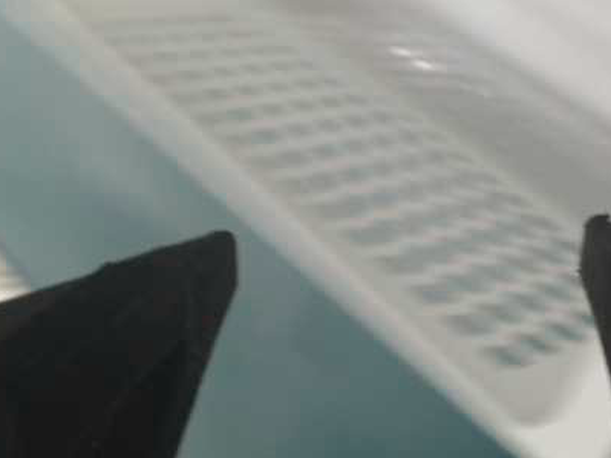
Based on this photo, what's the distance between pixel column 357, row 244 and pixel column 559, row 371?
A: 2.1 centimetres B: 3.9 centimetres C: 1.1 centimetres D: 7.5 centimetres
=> D
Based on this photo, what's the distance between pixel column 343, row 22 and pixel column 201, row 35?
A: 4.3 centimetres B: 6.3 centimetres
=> B
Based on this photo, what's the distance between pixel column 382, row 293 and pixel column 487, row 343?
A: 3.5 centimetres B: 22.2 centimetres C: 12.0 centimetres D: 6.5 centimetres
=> A
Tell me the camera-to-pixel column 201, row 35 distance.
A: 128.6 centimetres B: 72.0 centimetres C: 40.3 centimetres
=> C
